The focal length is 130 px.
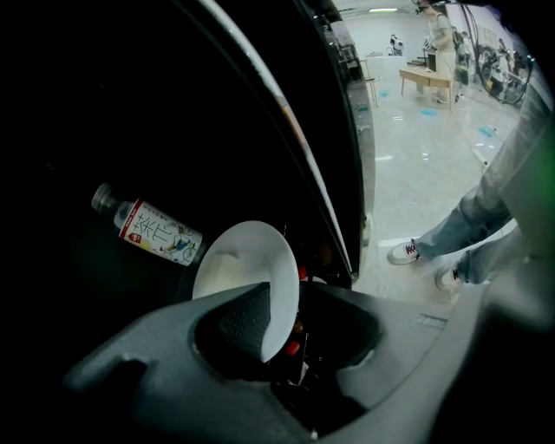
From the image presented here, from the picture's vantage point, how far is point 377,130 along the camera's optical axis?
953 millimetres

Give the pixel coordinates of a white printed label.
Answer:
(156, 231)

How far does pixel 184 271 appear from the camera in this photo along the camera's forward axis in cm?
21.5

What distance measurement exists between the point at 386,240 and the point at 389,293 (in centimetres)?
27.8

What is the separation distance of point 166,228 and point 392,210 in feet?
3.179

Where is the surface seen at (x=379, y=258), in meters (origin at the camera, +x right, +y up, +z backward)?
(0.522, -0.201, -0.576)

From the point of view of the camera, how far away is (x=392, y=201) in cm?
66.1

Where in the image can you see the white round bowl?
[239,269]

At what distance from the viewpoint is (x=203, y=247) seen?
0.642ft

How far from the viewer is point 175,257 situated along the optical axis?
0.524 feet

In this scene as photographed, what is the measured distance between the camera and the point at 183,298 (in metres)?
0.199

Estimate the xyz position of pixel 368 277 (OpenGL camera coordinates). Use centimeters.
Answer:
(45.8, -29.5, -56.4)

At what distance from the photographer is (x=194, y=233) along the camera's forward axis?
0.612ft

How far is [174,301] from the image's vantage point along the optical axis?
193 millimetres
